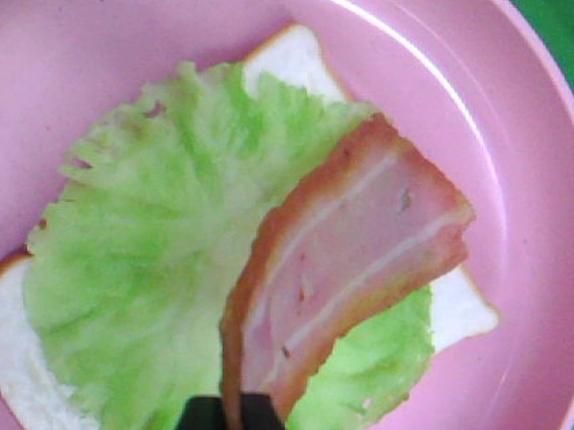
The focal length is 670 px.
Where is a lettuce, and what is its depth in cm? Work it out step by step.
Location: (140, 248)
Opposite edges: (72, 399), (244, 88)
Size in pixels = √((244 − 72)² + (399 − 88)²) = 355 px
True size ≈ 9.8 cm
Depth = focal length × true size / size in pixels = 670 × 9.8 / 355 = 18.5 cm
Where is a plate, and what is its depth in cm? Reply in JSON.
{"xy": [23, 59], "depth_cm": 19.1}
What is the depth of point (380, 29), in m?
0.203
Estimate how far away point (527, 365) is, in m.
0.211
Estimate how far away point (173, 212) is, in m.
0.185
